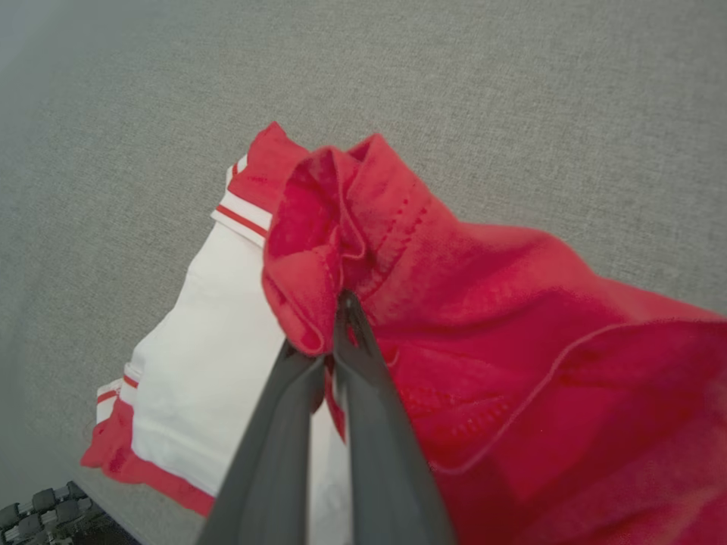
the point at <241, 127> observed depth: 0.231 m.
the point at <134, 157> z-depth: 0.239 m.
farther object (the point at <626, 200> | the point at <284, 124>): The point at <284, 124>.
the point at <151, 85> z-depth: 0.265 m.
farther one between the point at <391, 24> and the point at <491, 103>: The point at <391, 24>.
